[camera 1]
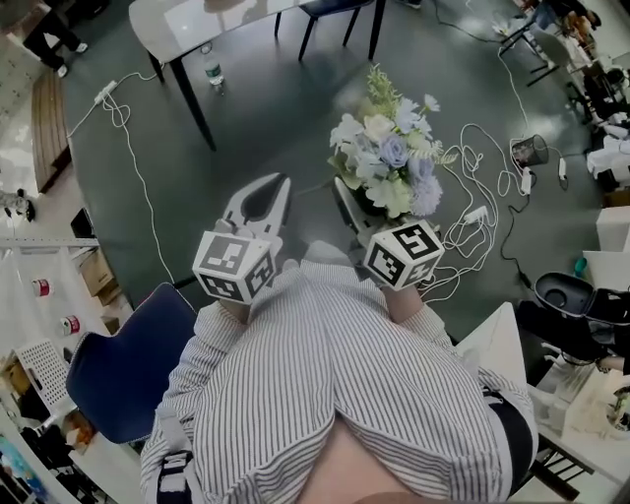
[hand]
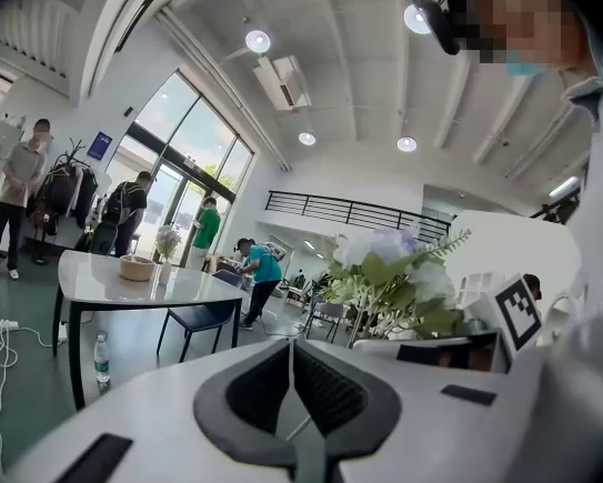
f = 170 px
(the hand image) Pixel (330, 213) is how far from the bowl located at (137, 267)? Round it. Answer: 5.2m
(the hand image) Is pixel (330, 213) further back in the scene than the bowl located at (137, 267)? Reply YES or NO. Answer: YES
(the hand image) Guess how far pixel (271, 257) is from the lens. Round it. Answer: 2.2m
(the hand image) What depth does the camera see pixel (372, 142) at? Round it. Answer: 5.3m
